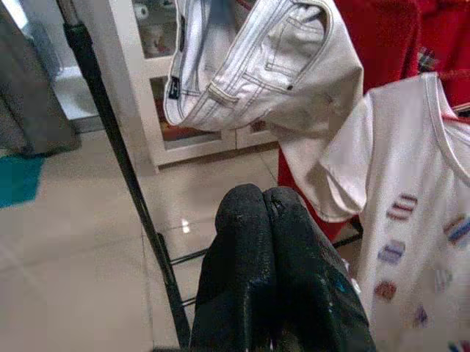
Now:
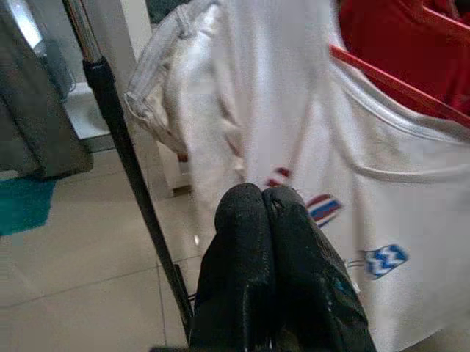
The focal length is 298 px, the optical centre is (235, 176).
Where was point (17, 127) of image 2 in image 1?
[6, 104]
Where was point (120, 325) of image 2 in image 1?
[105, 289]
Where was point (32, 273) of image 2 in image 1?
[22, 243]
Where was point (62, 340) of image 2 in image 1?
[51, 303]
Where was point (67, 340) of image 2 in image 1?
[55, 303]
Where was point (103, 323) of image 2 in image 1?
[89, 288]
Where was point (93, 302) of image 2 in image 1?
[80, 269]
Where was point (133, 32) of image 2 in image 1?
[117, 11]
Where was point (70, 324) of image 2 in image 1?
[58, 288]
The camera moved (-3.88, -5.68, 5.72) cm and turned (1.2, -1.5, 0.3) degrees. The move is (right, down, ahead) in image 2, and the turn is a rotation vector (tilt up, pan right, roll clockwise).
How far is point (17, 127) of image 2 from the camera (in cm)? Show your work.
Same point in image 1: (6, 104)
Lens distortion: small
Corrected for the turn = (6, 104) rotated by (-1.2, 1.5, -0.3) degrees = (19, 113)
Disparity in y = 113 - 127 = -14 px
Pixels from centre = 113 - 176 = -63 px
Depth = (focal length * move down - pixels from centre * move ahead) / disparity = (298 * (-5.68) - (-63) * 5.72) / (-14) = (-1692.64 - (-360.36)) / (-14) = -1332.28 / (-14) = 95.2 cm
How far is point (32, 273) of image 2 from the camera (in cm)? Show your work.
Same point in image 1: (22, 243)
Lens distortion: small
Corrected for the turn = (22, 243) rotated by (-1.2, 1.5, -0.3) degrees = (33, 249)
Disparity in y = 249 - 273 = -24 px
Pixels from centre = 249 - 176 = 73 px
Depth = (focal length * move down - pixels from centre * move ahead) / disparity = (298 * (-5.68) - 73 * 5.72) / (-24) = (-1692.64 - 417.56) / (-24) = -2110.2 / (-24) = 87.9 cm
